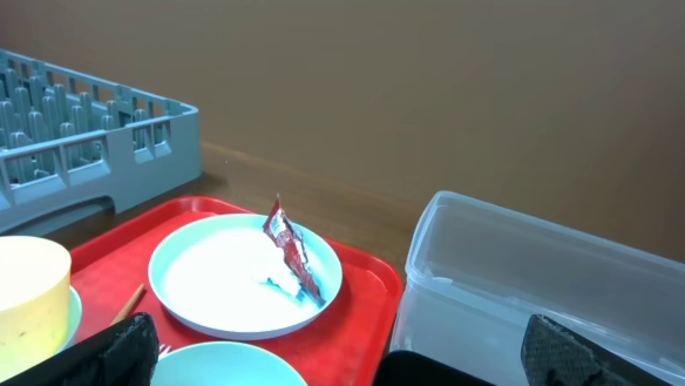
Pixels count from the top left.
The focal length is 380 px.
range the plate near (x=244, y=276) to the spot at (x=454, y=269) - 23.9 cm.
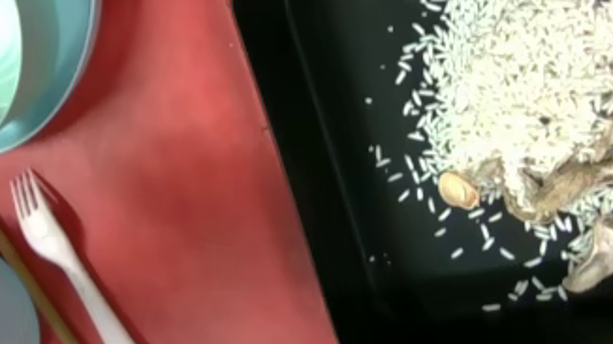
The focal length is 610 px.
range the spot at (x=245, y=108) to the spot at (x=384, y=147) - 6.5 cm.
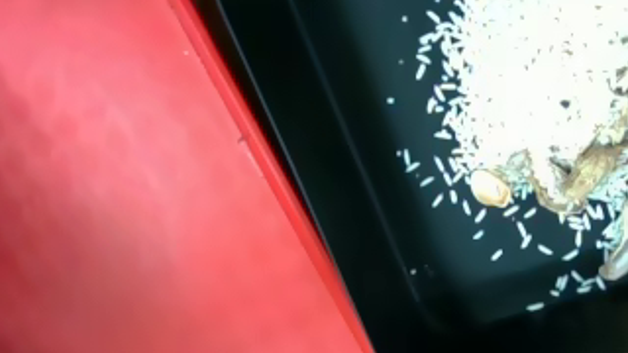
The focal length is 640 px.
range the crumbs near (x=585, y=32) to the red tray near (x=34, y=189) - 25.5 cm.
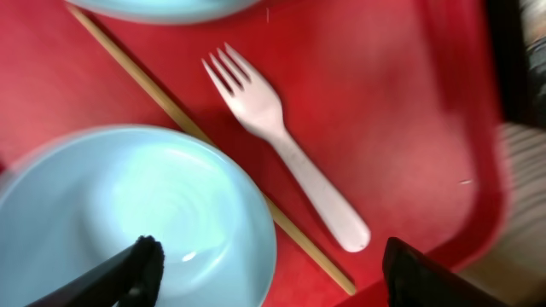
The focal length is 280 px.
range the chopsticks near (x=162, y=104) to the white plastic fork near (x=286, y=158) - 7.7 cm.
